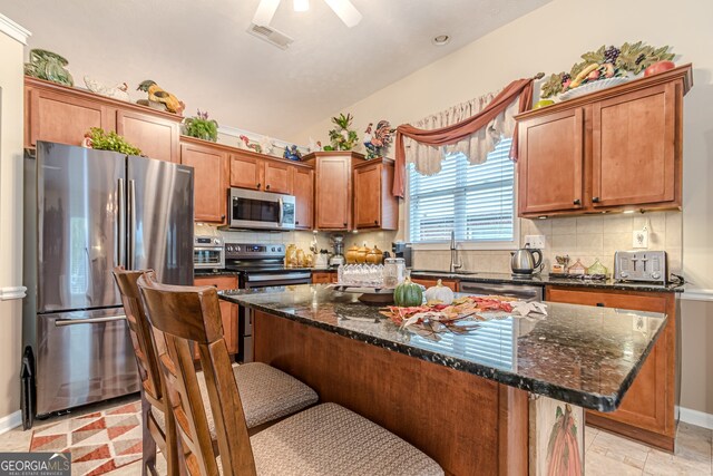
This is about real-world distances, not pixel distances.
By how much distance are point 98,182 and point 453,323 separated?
2.57 m

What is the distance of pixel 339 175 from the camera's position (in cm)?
428

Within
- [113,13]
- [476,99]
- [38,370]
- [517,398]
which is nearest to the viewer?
[517,398]

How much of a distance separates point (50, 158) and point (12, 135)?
0.30 metres

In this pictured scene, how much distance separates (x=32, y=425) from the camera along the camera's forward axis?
2.15 meters

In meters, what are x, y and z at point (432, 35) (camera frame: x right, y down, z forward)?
(0.73, -1.94, 3.28)

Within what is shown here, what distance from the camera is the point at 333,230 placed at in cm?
434

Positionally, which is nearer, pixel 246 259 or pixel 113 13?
pixel 113 13

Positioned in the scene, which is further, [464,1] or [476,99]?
[476,99]

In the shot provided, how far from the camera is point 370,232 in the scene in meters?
4.43

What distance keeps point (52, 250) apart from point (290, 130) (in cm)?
380

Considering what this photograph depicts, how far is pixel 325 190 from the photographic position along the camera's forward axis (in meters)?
4.31

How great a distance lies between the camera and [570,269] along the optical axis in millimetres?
2723

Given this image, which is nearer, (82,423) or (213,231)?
(82,423)

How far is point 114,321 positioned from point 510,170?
3.49m

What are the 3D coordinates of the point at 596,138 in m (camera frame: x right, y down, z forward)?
(1.66, -0.69, 2.36)

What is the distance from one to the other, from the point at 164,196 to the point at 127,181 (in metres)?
0.26

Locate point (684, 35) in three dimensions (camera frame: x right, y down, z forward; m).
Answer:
(2.23, -1.38, 2.32)

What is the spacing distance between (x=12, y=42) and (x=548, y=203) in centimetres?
383

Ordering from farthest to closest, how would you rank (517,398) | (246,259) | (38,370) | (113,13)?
(246,259) → (113,13) → (38,370) → (517,398)

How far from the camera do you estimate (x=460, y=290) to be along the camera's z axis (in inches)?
108

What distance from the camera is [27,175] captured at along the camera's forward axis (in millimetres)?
2293

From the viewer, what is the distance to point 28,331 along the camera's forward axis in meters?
2.27
